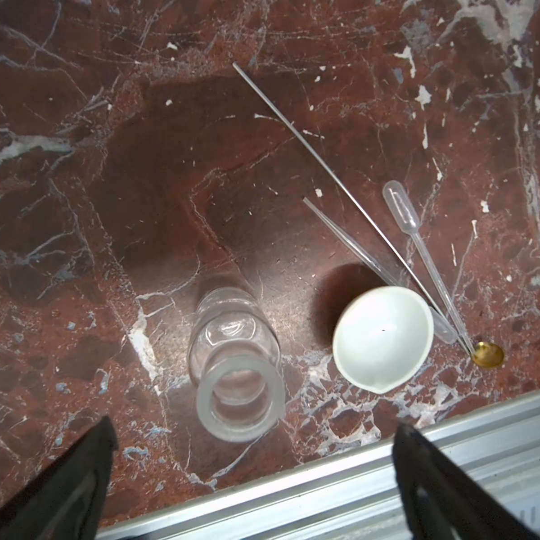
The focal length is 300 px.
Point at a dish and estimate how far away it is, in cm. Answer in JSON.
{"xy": [382, 344], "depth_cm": 20.6}
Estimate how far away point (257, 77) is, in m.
0.17
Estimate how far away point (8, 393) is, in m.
0.18
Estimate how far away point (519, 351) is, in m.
0.23
